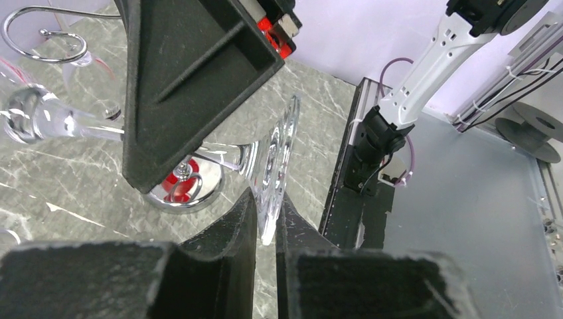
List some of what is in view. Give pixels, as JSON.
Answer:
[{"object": "wine glass", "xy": [276, 159]}]

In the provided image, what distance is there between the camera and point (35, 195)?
45.2 centimetres

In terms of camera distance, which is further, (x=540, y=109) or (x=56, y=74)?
(x=540, y=109)

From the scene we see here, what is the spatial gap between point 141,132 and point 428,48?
1.464 feet

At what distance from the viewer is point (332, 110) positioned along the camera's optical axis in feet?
2.394

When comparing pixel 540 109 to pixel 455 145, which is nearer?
pixel 455 145

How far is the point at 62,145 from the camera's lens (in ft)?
1.671

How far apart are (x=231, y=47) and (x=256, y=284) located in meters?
0.413

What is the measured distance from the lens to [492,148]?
31.41 inches

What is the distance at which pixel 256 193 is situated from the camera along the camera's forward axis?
13.2cm

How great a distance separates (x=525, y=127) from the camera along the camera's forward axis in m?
0.834

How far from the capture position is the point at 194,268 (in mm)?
42

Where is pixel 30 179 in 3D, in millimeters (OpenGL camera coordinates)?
(-410, -30, -464)

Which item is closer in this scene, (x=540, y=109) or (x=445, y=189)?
(x=445, y=189)

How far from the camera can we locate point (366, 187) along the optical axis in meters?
0.607

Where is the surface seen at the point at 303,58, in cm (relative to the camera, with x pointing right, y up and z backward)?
(6.8, 30.3, -84.3)

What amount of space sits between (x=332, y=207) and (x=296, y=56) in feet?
1.604

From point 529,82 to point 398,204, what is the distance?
1.436ft
